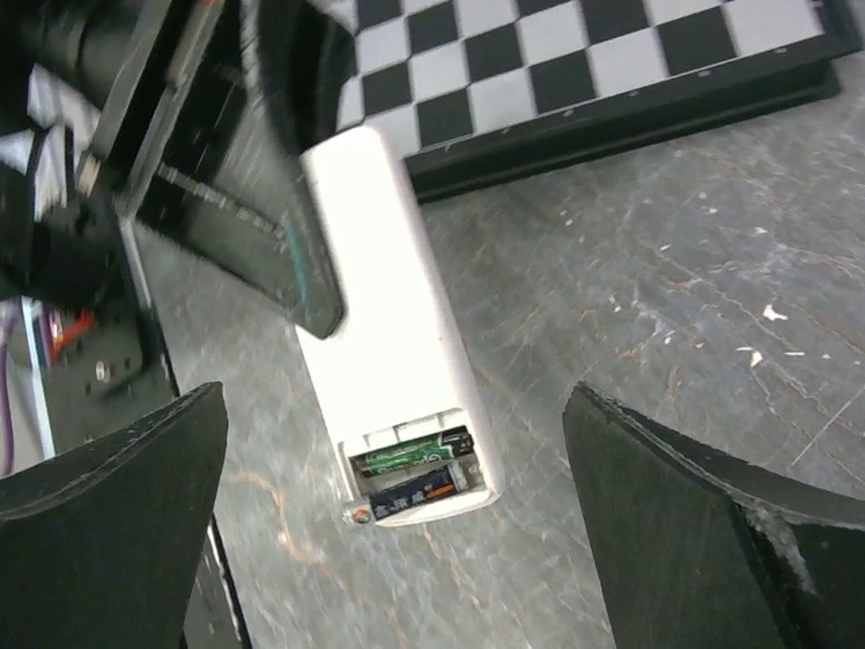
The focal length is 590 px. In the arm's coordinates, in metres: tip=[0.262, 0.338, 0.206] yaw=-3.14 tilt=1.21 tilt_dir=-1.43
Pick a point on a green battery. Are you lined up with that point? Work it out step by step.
Green battery: at (449, 445)
Going straight down, the gripper lands at: (440, 414)
Error right in the picture ~ 0.001 m
Error up in the picture ~ -0.009 m
Picture right, in the arm's axes = (cos(yaw), sin(yaw)) = (cos(-3.14), sin(-3.14)) = (-1.000, -0.002)
Picture up, in the arm's axes = (-sin(yaw), cos(yaw)) = (0.002, -1.000)
Move = error right * picture right + error up * picture up = 0.001 * (-1.000, -0.002) + (-0.009) * (0.002, -1.000) = (-0.001, 0.009) m
Goal = tip + move = (0.262, 0.338) + (-0.001, 0.009) = (0.261, 0.347) m
Distance to move = sqrt((-0.001)**2 + 0.009**2) = 0.009 m
Lined up (within 0.02 m)? 0.009 < 0.02, so yes
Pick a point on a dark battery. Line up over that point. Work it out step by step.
Dark battery: at (441, 483)
Going straight down, the gripper lands at: (440, 414)
Error right in the picture ~ -0.003 m
Error up in the picture ~ -0.021 m
Picture right, in the arm's axes = (cos(yaw), sin(yaw)) = (cos(-3.14), sin(-3.14)) = (-1.000, -0.002)
Picture up, in the arm's axes = (-sin(yaw), cos(yaw)) = (0.002, -1.000)
Move = error right * picture right + error up * picture up = -0.003 * (-1.000, -0.002) + (-0.021) * (0.002, -1.000) = (0.003, 0.021) m
Goal = tip + move = (0.262, 0.338) + (0.003, 0.021) = (0.265, 0.359) m
Distance to move = sqrt(0.003**2 + 0.021**2) = 0.021 m
Lined up already (within 0.02 m)? 0.021 >= 0.02, so no
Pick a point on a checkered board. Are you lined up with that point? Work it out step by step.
Checkered board: at (477, 68)
Going straight down, the gripper lands at: (440, 414)
Error right in the picture ~ -0.006 m, ignoring height (the point only appears right of the landing spot because of the viewpoint)
Error up in the picture ~ 0.228 m
Picture right, in the arm's axes = (cos(yaw), sin(yaw)) = (cos(-3.14), sin(-3.14)) = (-1.000, -0.002)
Picture up, in the arm's axes = (-sin(yaw), cos(yaw)) = (0.002, -1.000)
Move = error right * picture right + error up * picture up = -0.006 * (-1.000, -0.002) + 0.228 * (0.002, -1.000) = (0.006, -0.228) m
Goal = tip + move = (0.262, 0.338) + (0.006, -0.228) = (0.268, 0.110) m
Distance to move = sqrt(0.006**2 + (-0.228)**2) = 0.228 m
Lined up (within 0.02 m)? 0.228 >= 0.02, so no
